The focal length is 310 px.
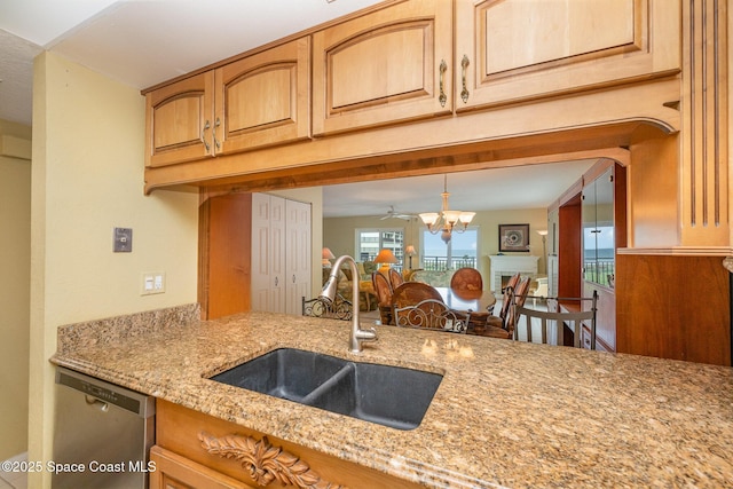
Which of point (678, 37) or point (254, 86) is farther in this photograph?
point (254, 86)

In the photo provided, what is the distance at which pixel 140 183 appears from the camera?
1555 mm

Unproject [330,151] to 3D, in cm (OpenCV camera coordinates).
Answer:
(-13, -33, 110)

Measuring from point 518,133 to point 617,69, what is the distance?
245mm

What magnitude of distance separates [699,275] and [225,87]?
189 cm

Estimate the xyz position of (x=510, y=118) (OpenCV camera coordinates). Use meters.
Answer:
(0.40, -0.35, 0.87)

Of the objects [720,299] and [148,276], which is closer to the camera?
[720,299]

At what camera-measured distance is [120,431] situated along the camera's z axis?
1.05 meters

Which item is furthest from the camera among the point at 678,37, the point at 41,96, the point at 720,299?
the point at 41,96

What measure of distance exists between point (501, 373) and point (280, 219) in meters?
3.61

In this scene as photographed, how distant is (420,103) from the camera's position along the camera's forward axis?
0.95m

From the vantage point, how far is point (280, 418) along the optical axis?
77 centimetres

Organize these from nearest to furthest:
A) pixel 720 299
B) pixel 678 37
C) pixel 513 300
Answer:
1. pixel 678 37
2. pixel 720 299
3. pixel 513 300

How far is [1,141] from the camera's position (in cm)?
174

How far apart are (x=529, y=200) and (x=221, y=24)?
6.52 metres

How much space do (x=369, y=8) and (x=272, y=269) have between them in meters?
3.42

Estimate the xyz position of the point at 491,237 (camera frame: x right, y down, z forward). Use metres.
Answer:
(3.14, -0.17, 7.82)

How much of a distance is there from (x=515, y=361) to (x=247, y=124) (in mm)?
1352

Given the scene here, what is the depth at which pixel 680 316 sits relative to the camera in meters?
1.08

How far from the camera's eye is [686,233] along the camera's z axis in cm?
71

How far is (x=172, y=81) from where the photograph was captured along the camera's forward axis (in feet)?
4.77

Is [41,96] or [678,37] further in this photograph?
[41,96]

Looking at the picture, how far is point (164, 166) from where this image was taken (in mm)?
1481
